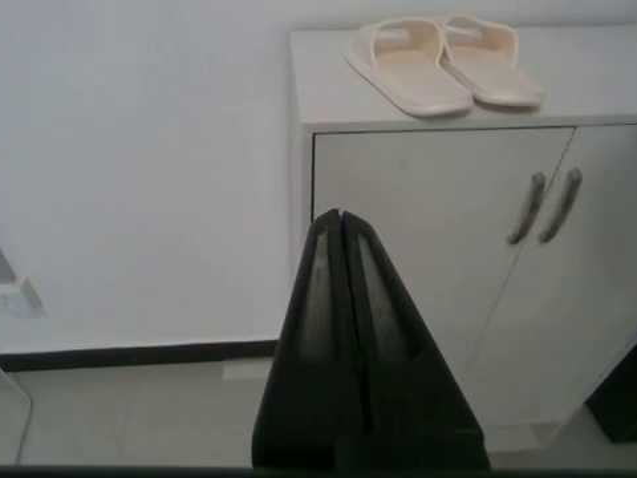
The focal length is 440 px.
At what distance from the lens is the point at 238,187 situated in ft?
2.206

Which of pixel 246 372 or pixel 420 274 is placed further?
pixel 246 372

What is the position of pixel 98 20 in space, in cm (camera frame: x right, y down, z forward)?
(-26.2, -26.0, 51.2)

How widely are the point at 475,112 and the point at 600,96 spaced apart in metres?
0.133

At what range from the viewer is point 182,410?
0.859m

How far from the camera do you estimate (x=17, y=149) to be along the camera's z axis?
23.47 inches

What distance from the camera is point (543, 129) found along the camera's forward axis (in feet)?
1.227

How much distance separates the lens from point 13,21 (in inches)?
19.77

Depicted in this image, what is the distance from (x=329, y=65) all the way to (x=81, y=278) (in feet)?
1.928

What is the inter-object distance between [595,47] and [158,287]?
738 mm

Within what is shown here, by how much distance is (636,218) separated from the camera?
0.457 m

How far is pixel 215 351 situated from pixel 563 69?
2.556 feet

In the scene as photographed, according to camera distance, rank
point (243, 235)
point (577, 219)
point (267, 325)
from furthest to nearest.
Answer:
point (267, 325) > point (243, 235) > point (577, 219)

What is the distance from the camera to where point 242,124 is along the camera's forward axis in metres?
0.608

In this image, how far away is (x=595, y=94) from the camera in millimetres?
403

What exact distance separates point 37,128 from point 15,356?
537 mm

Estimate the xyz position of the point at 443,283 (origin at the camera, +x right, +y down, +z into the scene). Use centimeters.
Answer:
(13.7, 4.9, 48.5)

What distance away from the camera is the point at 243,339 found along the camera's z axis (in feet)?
2.991

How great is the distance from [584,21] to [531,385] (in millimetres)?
516

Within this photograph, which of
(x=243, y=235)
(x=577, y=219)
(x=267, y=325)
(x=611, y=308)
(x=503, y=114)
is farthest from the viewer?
(x=267, y=325)

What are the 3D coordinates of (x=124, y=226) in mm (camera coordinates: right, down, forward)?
(-317, -20, 697)

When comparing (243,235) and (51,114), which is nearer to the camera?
(51,114)

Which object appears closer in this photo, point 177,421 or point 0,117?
point 0,117
